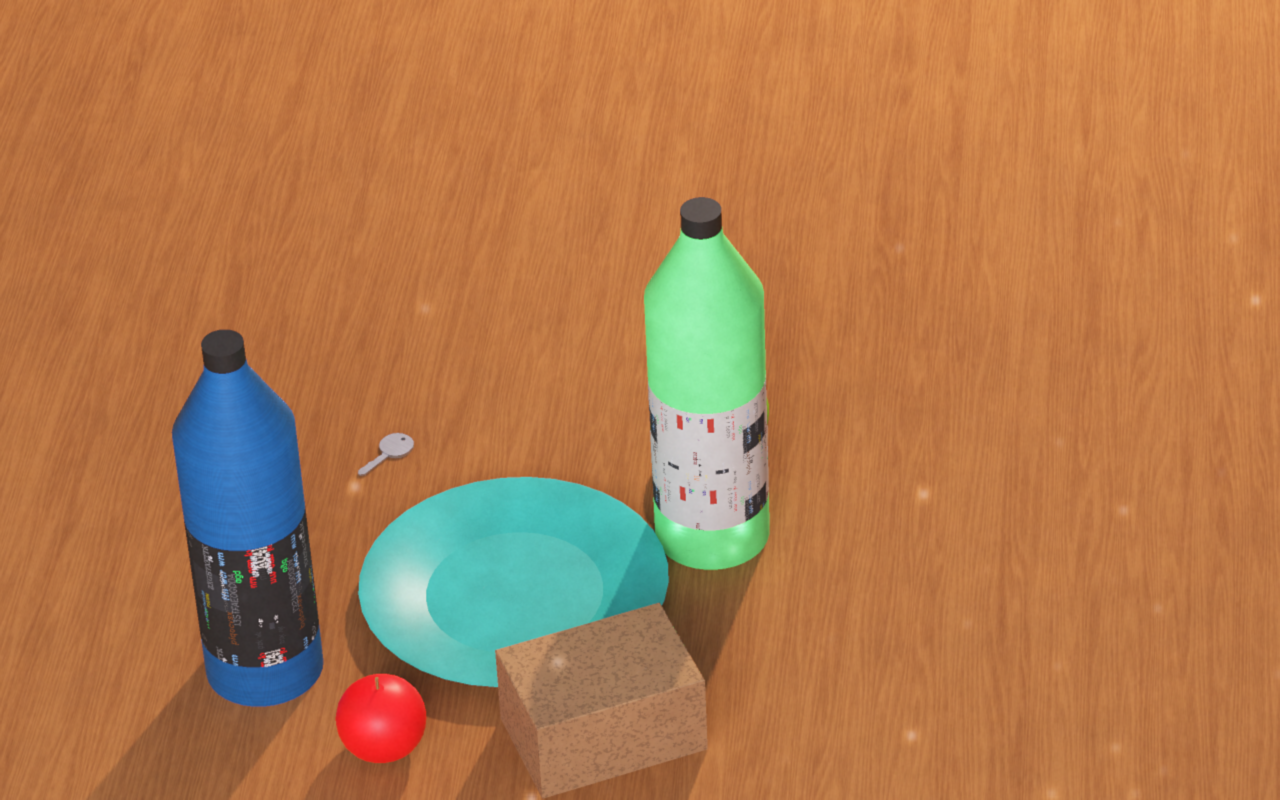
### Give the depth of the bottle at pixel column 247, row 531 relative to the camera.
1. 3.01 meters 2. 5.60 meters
1. 3.01 meters

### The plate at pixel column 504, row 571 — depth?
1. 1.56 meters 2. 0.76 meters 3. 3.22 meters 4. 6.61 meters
3. 3.22 meters

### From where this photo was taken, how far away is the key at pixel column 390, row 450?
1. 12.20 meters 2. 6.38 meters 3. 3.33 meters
3. 3.33 meters

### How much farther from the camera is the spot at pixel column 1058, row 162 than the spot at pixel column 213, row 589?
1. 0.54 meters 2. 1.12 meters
1. 0.54 meters

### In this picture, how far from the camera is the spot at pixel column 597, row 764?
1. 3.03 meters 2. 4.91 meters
1. 3.03 meters

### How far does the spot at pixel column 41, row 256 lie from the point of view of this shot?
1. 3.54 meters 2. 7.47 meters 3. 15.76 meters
1. 3.54 meters

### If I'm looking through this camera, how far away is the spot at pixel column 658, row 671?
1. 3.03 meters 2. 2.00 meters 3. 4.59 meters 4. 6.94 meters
1. 3.03 meters

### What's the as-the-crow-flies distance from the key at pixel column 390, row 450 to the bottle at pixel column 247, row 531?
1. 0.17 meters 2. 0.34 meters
2. 0.34 meters

